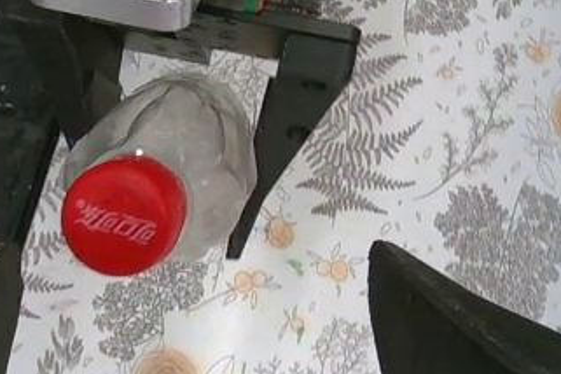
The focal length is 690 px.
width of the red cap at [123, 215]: 3.2 centimetres
